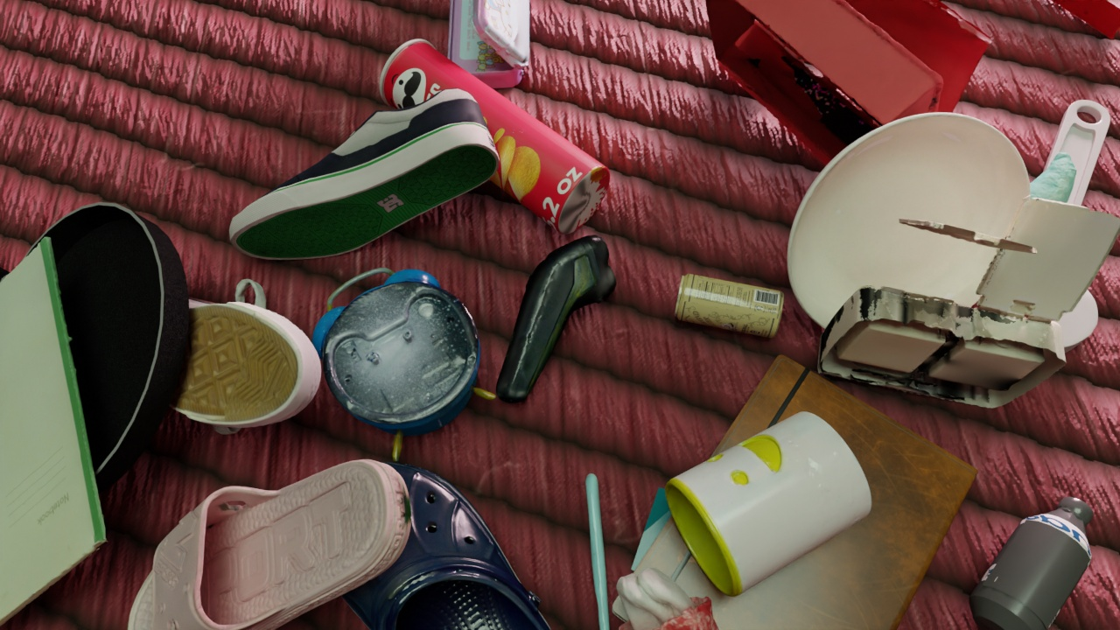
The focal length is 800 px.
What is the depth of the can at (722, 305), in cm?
63.8
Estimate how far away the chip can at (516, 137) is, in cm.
70.8
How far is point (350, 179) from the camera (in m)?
0.63
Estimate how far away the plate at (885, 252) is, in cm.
60.2
